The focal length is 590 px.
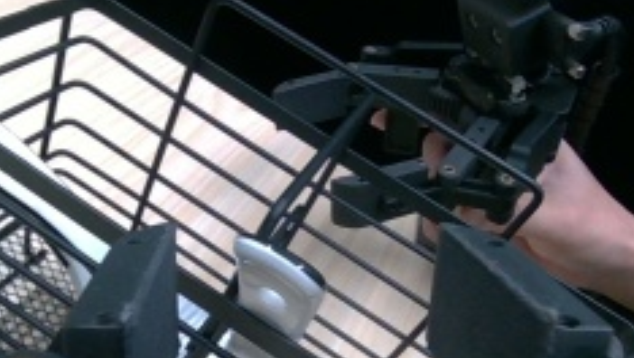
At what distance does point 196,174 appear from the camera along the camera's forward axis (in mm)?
351

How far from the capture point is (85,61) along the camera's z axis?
390mm

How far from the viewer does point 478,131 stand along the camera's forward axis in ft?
0.891

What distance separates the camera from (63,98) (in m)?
0.350

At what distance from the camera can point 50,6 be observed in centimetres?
17.2

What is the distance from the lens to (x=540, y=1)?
27.9 cm

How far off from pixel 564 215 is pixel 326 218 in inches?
5.26

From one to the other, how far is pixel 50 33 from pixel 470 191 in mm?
306

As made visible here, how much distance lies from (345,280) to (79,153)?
0.548ft

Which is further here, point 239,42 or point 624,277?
point 239,42

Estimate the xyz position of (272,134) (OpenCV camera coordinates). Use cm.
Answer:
(-3.3, -3.1, 41.8)

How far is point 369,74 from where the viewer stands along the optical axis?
1.041 feet

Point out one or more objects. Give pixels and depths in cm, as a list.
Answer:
- white spoon handle (272,291): 11.0 cm

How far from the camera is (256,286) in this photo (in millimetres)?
110

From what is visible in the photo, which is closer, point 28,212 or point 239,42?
point 28,212

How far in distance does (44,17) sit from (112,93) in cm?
21.2

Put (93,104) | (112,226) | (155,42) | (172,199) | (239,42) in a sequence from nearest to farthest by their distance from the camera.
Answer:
(112,226)
(155,42)
(172,199)
(93,104)
(239,42)

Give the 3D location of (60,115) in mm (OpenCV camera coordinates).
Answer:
(-153, -38, 339)
